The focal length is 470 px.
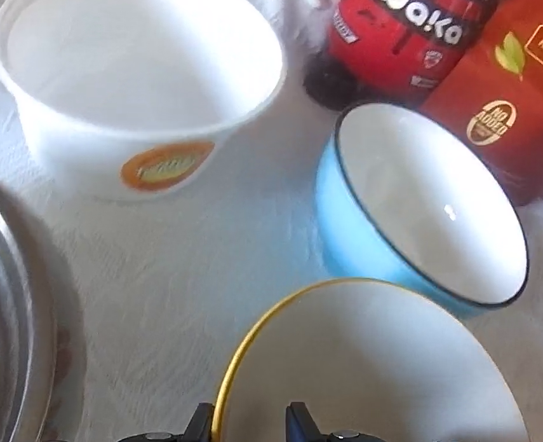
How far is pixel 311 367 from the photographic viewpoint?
0.175 m

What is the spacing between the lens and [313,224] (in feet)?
0.987

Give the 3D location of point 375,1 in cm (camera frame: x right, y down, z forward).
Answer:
(7.4, -15.8, 30.8)

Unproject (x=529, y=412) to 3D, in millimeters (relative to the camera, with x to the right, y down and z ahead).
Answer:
(190, 130, 287)

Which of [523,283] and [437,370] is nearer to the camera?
[437,370]

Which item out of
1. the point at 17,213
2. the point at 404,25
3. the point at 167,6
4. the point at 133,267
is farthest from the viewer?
the point at 404,25

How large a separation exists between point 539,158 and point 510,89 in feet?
0.252

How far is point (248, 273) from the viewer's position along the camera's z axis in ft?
0.843

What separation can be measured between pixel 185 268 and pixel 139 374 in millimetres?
64

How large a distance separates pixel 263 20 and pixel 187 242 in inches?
5.25

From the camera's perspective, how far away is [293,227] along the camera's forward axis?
29.1 centimetres

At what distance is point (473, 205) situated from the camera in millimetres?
300

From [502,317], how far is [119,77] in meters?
0.319

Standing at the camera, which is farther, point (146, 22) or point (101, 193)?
point (146, 22)

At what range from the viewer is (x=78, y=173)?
0.224 meters

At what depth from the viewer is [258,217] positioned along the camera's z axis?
28.5 centimetres

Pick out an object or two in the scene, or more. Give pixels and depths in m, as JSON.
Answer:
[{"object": "white plastic tub", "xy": [135, 64], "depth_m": 0.275}, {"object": "bear-shaped red bottle", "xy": [415, 7], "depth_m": 0.295}, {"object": "blue bowl", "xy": [427, 210], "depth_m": 0.312}]

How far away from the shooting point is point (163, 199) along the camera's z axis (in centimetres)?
26.3
